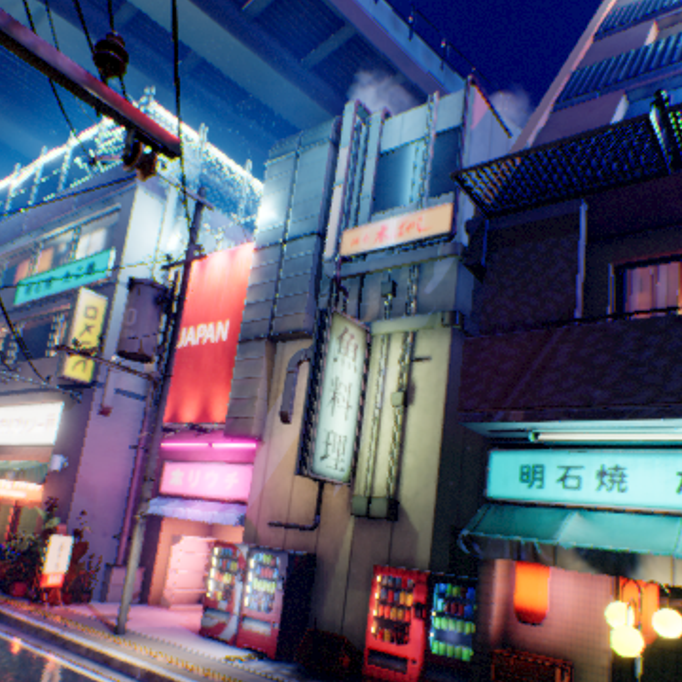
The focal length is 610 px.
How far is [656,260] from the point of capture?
8932 millimetres

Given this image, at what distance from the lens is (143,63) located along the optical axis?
3112 centimetres

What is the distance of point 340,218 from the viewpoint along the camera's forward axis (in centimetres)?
1488

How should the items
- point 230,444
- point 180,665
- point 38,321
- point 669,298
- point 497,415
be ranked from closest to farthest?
point 497,415 → point 669,298 → point 180,665 → point 230,444 → point 38,321

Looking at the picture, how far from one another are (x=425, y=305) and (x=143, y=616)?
32.6 feet

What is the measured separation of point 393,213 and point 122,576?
1177 cm

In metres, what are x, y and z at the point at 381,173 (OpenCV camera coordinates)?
(0.95, -3.87, 15.11)

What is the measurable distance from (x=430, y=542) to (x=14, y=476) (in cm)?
1189

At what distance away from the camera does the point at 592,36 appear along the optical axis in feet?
47.3

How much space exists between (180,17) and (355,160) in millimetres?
16736

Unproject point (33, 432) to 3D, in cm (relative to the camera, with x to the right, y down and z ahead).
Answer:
(-937, 285, 1801)

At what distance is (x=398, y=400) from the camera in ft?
40.4

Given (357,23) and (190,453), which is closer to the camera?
(190,453)

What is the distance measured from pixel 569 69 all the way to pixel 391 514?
950 centimetres

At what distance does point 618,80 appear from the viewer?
11.2 metres

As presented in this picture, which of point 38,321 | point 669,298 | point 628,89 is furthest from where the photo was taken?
point 38,321

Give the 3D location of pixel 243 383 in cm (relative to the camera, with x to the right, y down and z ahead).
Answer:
(-242, 111, 1487)

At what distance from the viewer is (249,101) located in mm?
33735

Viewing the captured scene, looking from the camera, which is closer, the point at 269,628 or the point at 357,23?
the point at 269,628

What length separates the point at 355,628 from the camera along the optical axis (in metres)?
11.3

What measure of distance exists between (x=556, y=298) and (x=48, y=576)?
495 inches

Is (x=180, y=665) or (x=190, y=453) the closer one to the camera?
(x=180, y=665)

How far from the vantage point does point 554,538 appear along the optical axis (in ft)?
24.1
